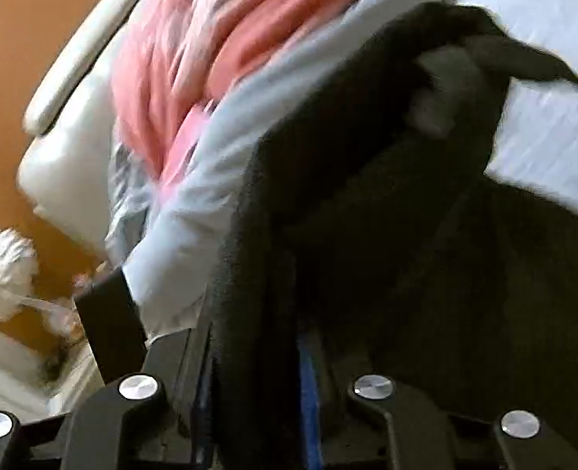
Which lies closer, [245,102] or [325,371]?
[325,371]

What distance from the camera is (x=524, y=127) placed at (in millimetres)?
438

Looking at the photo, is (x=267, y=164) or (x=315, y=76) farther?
(x=315, y=76)

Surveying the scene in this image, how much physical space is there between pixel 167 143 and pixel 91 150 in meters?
0.403

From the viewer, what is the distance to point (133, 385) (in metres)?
0.078

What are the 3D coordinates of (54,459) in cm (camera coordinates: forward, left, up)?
(6.4, 3.6, -3.7)

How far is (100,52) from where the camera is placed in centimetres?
127.9

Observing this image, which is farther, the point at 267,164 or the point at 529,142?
the point at 529,142

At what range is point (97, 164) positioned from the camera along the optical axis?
123.6 cm

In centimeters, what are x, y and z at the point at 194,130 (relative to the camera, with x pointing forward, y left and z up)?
(82.3, 16.6, 18.3)

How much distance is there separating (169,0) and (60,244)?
958 mm

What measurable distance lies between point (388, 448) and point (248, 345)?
0.120 feet

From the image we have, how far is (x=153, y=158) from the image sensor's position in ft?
3.268

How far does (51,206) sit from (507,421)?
1445 mm

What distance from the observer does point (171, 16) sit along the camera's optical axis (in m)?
0.918

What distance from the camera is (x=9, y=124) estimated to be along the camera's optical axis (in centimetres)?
137.4

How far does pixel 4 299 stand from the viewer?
1.332m
